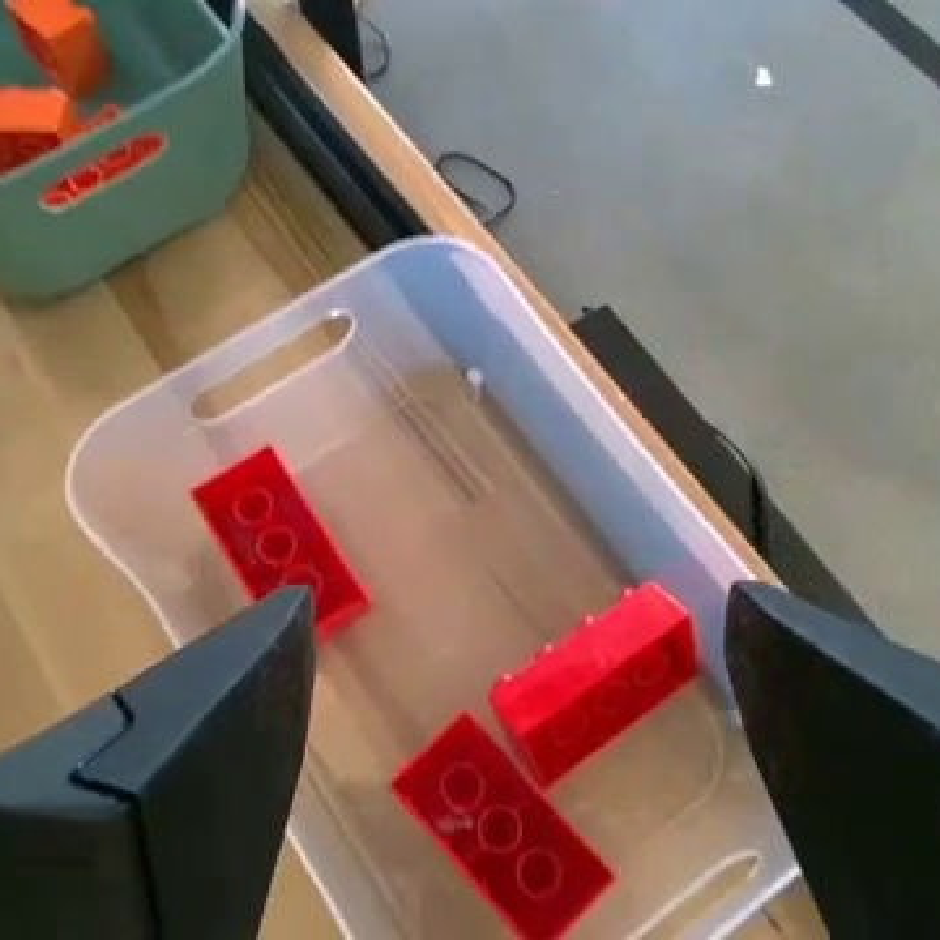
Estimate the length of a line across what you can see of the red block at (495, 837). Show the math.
Real span ≈ 3.1 cm
Endpoints: (461, 868), (541, 797)
Span in pixels = √((541 − 461)² + (868 − 797)²) = 107 px
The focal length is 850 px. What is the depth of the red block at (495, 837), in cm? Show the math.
Distance = focal length × real span ÷ span in pixels = 850 × 3.1 ÷ 107 = 24.6 cm
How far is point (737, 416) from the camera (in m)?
1.23
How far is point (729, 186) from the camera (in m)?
1.37
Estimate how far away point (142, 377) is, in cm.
32.2
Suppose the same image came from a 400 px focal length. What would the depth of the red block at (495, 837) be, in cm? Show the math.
Distance = focal length × real span ÷ span in pixels = 400 × 3.1 ÷ 107 = 11.6 cm
